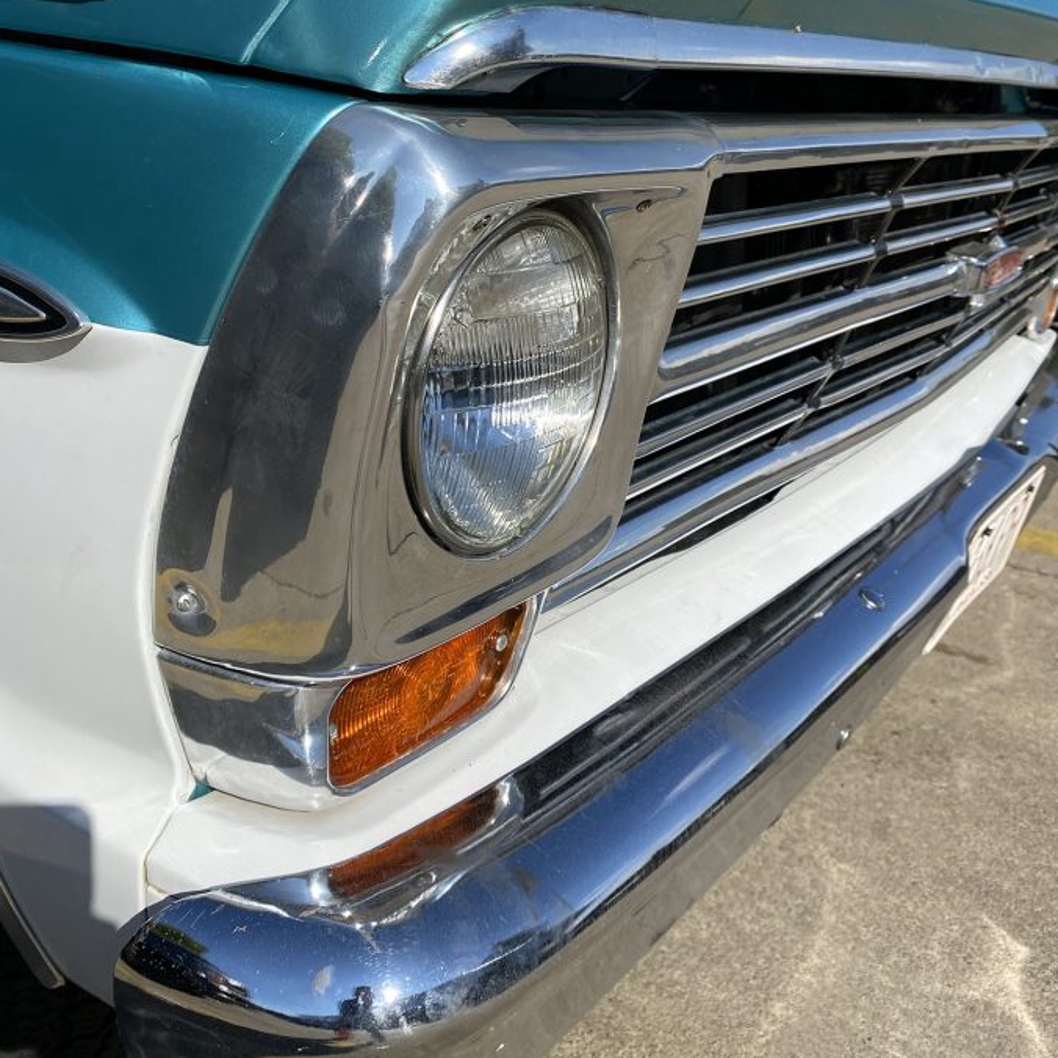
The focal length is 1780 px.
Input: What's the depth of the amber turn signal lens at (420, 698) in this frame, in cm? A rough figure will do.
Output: Estimated at 103 centimeters.
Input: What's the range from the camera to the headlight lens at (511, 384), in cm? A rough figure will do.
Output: Approximately 100 centimeters.
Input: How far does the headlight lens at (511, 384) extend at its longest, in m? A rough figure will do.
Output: Roughly 0.19 meters at its longest.
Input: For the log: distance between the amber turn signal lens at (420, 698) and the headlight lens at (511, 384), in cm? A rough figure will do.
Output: I'd say 19 centimeters.
